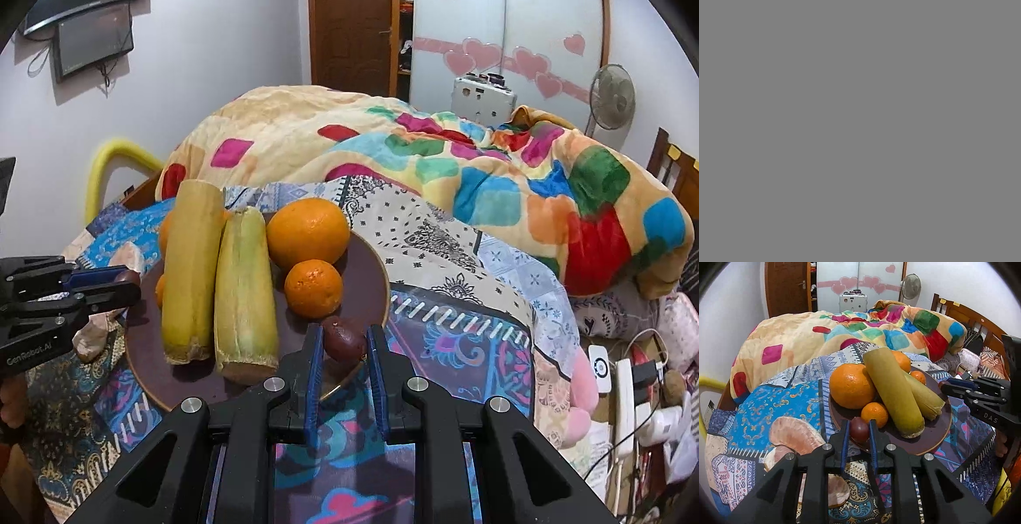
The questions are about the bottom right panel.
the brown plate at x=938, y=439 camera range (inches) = 5.0
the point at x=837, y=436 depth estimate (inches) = 3.6
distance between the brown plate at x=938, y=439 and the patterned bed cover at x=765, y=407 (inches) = 10.9
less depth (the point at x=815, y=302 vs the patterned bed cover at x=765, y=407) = patterned bed cover at x=765, y=407
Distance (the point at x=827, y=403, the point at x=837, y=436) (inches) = 4.3
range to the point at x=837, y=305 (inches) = 60.0
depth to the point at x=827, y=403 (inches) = 7.6
